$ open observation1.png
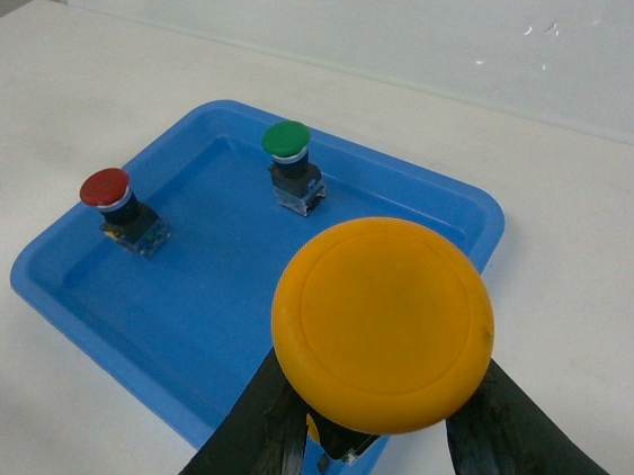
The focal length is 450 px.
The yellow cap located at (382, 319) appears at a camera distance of 72 mm.
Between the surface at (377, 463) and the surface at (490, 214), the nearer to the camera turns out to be the surface at (377, 463).
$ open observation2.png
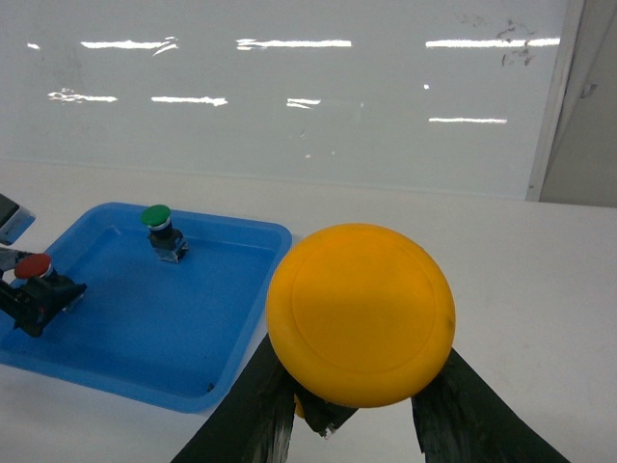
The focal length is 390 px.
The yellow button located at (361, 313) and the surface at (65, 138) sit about 860 mm from each other.
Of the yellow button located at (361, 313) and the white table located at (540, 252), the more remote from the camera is the white table.
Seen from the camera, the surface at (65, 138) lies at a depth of 744 mm.
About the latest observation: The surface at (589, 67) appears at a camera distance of 503 mm.
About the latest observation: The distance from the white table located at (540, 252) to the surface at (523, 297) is 87 mm.
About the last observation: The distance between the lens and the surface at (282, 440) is 79 mm.
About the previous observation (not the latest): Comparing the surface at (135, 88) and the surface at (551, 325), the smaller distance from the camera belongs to the surface at (551, 325).
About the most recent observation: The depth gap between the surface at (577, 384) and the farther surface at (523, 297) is 79 mm.
